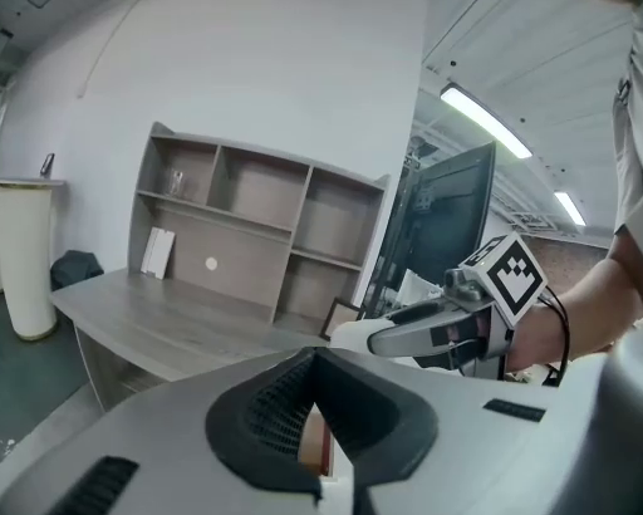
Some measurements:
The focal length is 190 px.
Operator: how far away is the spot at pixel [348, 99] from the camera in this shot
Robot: 63 centimeters
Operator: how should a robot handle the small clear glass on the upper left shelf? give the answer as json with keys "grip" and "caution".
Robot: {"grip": "close gently around the sides and keep it upright", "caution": "it may be breakable, so don't squeeze hard or knock it against the shelf"}
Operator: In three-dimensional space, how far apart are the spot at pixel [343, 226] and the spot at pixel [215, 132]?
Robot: 65 centimeters
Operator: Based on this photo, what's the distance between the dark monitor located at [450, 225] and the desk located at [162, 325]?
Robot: 123 centimeters
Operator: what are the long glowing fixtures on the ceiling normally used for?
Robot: they're used to light up the room.
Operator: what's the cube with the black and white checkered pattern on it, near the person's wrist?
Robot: a tracking marker cube
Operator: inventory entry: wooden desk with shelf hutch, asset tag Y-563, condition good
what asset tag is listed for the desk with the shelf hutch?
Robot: Y-563
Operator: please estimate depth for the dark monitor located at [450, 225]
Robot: 85 centimeters
